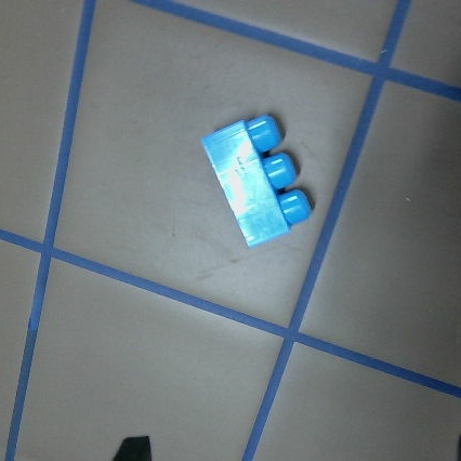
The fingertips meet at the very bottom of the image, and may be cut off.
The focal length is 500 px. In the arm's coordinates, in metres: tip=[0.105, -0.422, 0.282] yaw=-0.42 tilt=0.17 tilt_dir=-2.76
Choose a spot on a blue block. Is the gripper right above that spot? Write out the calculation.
Blue block: at (254, 179)
Spot straight below the gripper: (322, 251)
Gap right in the image ≈ -0.052 m
Gap up in the image ≈ 0.065 m
Image right, in the arm's axes = (cos(yaw), sin(yaw)) = (cos(-0.42), sin(-0.42)) = (0.913, -0.408)
Image up, in the arm's axes = (-sin(yaw), cos(yaw)) = (0.408, 0.913)
Move = gap right * image right + gap up * image up = -0.052 * (0.913, -0.408) + 0.065 * (0.408, 0.913) = (-0.021, 0.081) m
Target = tip + move = (0.105, -0.422) + (-0.021, 0.081) = (0.084, -0.341) m
Length of the move = sqrt((-0.021)^2 + 0.081^2) = 0.084 m
Lined up (within 0.02 m)? 0.084 >= 0.02, so no
